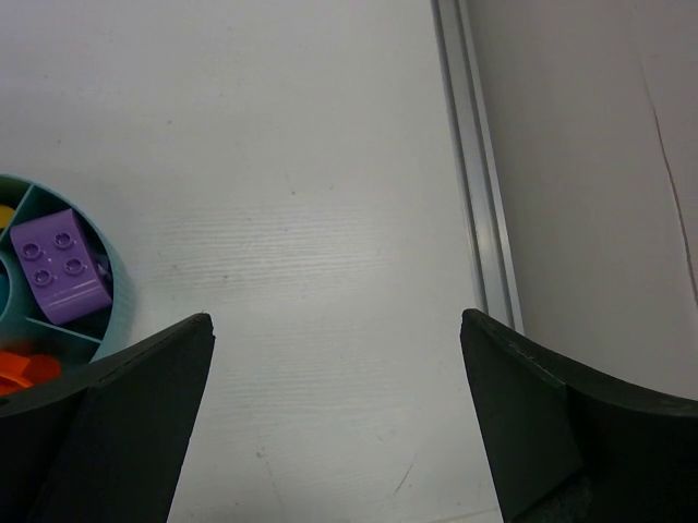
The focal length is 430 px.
Centring the round teal plastic dish at pixel [98, 335] horizontally in the frame: does it need to travel right or left?
Right.
which way should the purple plastic brick at pixel [67, 283] move sideways to be horizontally centered in the image? one word please.
Right.
